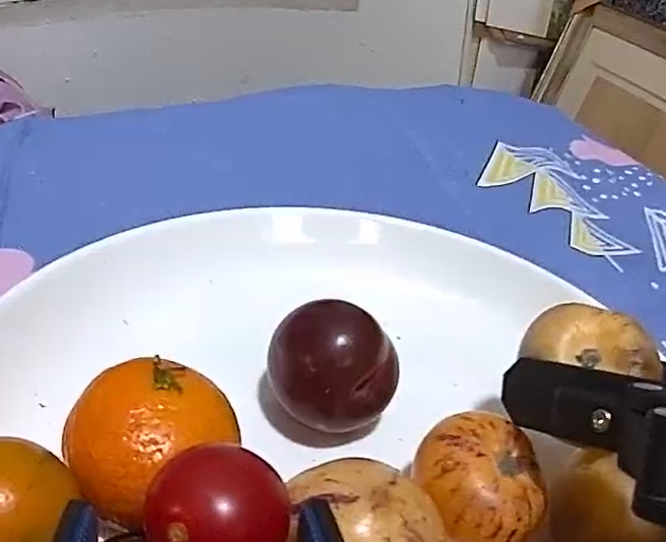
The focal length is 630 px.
- Distance, the point at (365,506) to the point at (194,338)?
(a) 0.17 m
(b) 0.41 m
(c) 0.11 m
(d) 0.26 m
- c
- Who's closer to the camera, the point at (196,453) or the point at (394,31)?
(a) the point at (196,453)
(b) the point at (394,31)
- a
- Is the point at (194,338) nearer to the camera than the point at (534,41), or the other way round?
(a) the point at (194,338)
(b) the point at (534,41)
- a
- Which is farther out, the point at (641,356) or the point at (365,506)?
(a) the point at (365,506)
(b) the point at (641,356)
- b
- Report the depth value at the point at (552,271).
(a) 0.32 m
(b) 0.22 m
- a
- Say how far the point at (534,41) is from the point at (552,271).
(a) 3.29 m
(b) 1.27 m
(c) 2.05 m
- b
- Distance between the point at (641,356) and the point at (394,31) please
(a) 1.28 m
(b) 0.64 m
- a
